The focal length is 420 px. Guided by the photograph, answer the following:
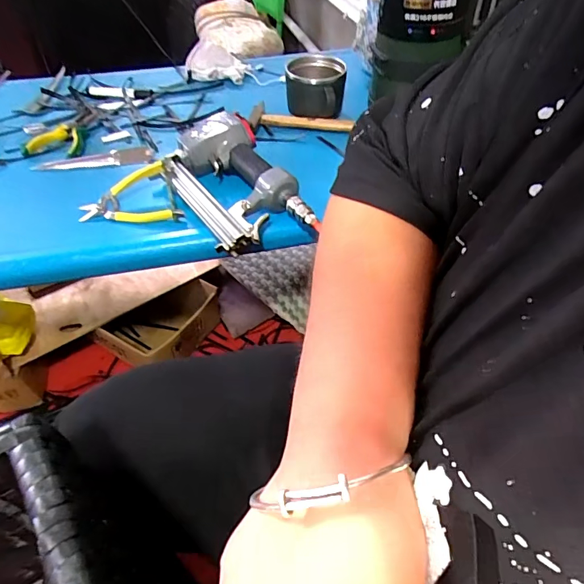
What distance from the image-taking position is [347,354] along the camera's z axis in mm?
199

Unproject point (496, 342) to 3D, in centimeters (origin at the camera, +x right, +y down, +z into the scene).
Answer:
(8.1, 2.0, 16.6)

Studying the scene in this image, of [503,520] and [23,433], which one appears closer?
[503,520]

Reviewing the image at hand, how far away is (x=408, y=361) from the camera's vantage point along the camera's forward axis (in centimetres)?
19.8

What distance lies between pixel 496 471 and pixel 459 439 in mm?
18

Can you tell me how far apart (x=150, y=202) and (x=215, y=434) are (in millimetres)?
382

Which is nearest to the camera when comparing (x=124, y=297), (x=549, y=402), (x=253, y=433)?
(x=549, y=402)

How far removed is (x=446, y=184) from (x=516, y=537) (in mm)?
172

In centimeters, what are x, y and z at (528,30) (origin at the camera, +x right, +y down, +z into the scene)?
(10.4, -11.5, 18.5)

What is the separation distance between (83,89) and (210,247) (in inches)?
21.74

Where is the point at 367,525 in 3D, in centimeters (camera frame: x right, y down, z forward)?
(2.8, 8.6, 15.5)

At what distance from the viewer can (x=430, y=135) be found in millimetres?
240

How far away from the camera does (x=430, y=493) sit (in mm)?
166

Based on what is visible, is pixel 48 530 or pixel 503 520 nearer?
pixel 503 520

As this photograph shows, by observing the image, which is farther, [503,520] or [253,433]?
[253,433]

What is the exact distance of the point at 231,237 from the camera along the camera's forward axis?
511 millimetres

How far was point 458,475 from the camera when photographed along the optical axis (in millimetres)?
155

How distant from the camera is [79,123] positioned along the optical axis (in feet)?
2.481

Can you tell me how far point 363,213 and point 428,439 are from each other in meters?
0.139

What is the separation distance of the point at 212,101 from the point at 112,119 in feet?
0.640

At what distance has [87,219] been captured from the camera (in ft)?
1.891

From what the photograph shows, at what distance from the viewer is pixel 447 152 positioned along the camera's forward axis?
0.749ft

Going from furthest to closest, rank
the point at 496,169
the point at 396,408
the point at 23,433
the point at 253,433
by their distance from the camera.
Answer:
the point at 253,433 → the point at 23,433 → the point at 496,169 → the point at 396,408
